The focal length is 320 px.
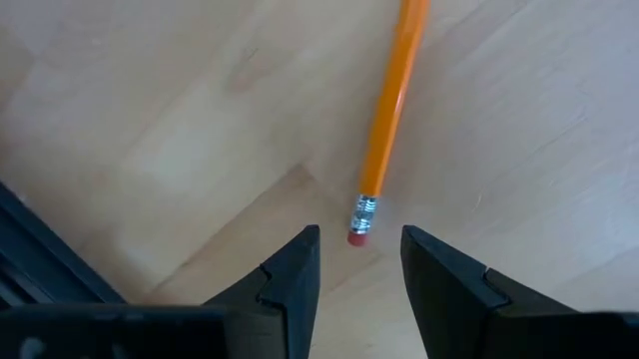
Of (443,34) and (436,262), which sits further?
(443,34)

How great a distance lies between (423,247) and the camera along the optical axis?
0.09 meters

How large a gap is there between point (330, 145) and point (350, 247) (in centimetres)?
4.1

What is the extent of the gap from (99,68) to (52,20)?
0.02 m

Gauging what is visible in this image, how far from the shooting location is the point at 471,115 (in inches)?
4.11

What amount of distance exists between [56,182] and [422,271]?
0.15m

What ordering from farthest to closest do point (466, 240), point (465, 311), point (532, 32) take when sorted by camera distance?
point (466, 240) → point (532, 32) → point (465, 311)

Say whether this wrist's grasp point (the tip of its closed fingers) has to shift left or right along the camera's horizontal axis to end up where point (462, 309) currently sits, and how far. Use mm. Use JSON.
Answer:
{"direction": "right", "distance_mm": 20}

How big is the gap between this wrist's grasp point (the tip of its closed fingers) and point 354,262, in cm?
2.2

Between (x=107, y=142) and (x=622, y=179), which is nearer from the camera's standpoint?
(x=622, y=179)

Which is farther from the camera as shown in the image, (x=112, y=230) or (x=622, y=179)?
(x=112, y=230)

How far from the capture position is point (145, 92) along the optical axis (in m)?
0.12

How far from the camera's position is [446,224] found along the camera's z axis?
0.12m

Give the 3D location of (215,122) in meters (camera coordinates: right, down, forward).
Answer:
(-0.040, -0.023, 0.120)

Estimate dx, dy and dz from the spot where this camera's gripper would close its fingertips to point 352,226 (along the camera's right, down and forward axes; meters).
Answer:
(0.001, -0.003, 0.008)

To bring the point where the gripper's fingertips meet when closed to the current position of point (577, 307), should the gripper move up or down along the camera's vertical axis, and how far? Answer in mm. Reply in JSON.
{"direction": "down", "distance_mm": 27}

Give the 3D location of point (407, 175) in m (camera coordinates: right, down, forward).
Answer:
(0.030, -0.003, 0.114)

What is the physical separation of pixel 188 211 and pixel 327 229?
0.192ft

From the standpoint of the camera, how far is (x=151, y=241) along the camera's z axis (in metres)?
0.14

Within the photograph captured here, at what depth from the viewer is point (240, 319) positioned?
4.8 centimetres

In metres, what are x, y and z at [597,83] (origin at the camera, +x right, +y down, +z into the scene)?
(0.083, -0.030, 0.096)

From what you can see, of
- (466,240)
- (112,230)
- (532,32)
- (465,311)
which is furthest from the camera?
(112,230)

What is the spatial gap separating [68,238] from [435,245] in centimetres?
16.1

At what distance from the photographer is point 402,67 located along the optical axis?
0.10 meters

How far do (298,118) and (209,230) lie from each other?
2.40 inches

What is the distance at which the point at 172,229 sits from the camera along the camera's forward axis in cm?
13.7

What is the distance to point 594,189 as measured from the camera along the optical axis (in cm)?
10.5
